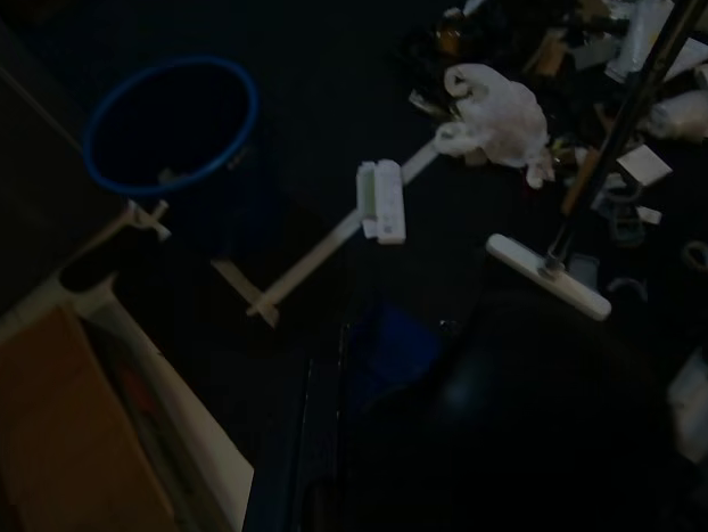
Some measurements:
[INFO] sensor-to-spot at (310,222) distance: 88.6 centimeters
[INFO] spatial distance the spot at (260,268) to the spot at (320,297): 13.4 centimeters
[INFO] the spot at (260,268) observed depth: 85.8 centimeters
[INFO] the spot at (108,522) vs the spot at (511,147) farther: the spot at (511,147)
